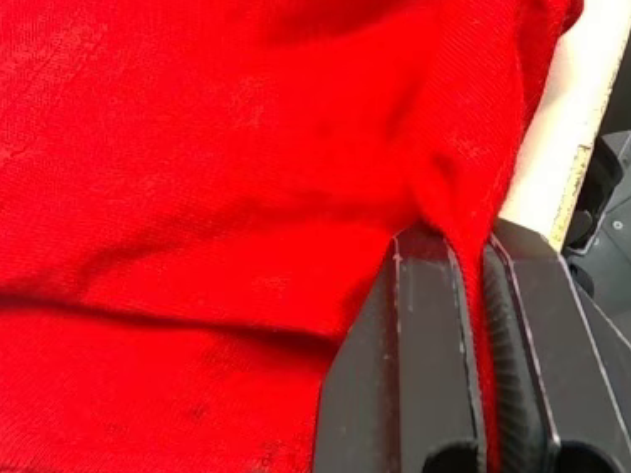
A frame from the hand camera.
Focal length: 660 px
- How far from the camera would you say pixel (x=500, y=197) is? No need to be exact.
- 3 in
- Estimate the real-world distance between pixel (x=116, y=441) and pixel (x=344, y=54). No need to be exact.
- 3 in
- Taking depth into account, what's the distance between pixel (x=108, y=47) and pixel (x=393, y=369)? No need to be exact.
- 3 in
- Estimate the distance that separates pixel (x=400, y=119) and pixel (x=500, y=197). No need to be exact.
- 1 in
